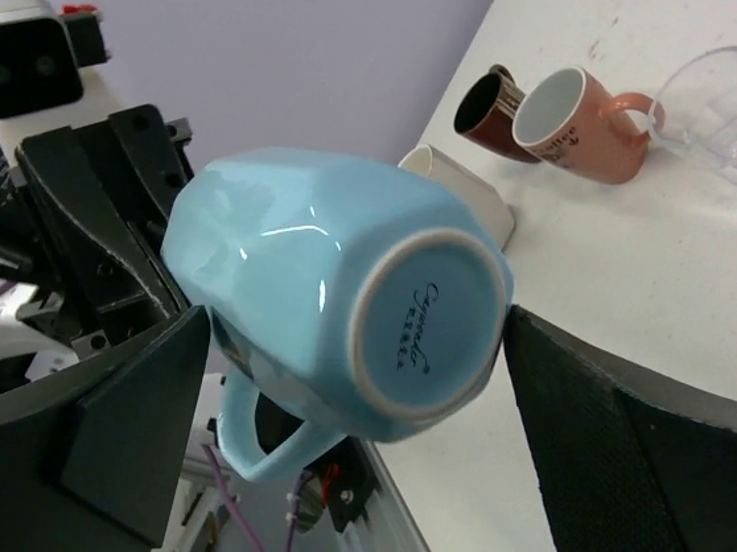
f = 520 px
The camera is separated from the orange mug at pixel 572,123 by 35.8 cm.
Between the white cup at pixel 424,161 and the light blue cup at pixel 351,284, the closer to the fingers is the light blue cup.
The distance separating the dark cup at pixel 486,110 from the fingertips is 40.0 cm.
